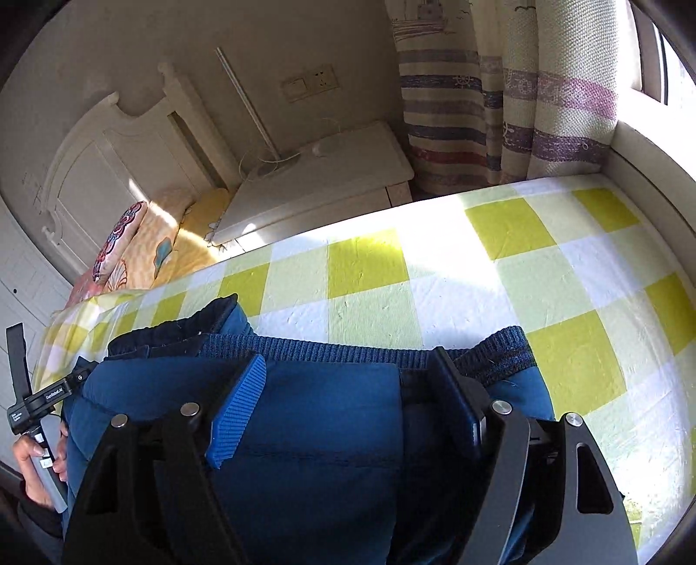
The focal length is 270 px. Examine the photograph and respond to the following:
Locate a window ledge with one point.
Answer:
(647, 171)

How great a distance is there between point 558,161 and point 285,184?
622mm

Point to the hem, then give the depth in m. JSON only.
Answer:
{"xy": [348, 346], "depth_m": 0.151}

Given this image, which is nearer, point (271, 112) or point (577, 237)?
point (577, 237)

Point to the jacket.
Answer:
(326, 435)

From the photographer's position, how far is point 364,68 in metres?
0.612

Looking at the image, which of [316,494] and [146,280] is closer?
[316,494]

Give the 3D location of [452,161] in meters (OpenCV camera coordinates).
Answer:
(0.230, -0.286, 0.527)

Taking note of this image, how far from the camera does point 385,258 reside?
0.191 m

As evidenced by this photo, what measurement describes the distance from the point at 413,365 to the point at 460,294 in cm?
5.4

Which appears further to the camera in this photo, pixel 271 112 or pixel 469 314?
pixel 271 112

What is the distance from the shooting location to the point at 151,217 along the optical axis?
0.740 metres

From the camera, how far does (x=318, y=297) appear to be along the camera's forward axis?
189 mm

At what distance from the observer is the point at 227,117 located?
699 millimetres

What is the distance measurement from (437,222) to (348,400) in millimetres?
149

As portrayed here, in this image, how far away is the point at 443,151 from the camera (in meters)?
0.515

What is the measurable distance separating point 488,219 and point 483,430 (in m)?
0.165

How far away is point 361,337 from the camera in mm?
160

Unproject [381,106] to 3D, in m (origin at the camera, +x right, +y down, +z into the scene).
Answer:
(0.100, -0.583, 0.715)

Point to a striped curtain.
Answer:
(500,109)

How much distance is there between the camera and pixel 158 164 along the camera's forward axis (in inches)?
29.67
